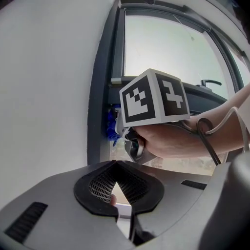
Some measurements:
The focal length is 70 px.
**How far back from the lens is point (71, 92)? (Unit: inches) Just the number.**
5.2

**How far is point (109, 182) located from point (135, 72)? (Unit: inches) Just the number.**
14.5

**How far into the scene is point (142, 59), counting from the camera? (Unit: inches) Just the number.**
10.8

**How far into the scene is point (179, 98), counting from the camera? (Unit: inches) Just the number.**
3.7

